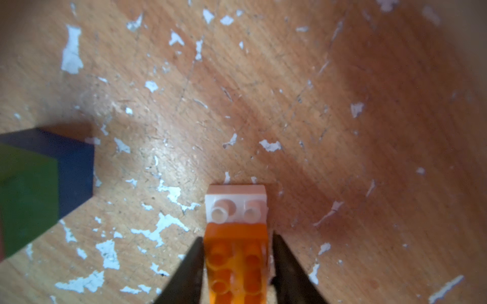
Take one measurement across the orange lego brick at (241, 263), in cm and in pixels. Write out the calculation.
Real size ≈ 3.0 cm
Edges: (205, 263), (267, 263)
Size in the image = 267 - 205 = 62 px
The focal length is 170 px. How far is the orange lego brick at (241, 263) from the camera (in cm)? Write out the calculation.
Distance from the camera = focal length * real size / size in the image = 170 * 3.0 / 62 = 8.2 cm
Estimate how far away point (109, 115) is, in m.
0.087
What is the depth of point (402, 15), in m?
0.073
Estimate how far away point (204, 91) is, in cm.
8.3
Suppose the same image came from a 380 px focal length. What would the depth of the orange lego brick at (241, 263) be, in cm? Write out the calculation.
Distance from the camera = focal length * real size / size in the image = 380 * 3.0 / 62 = 18.4 cm
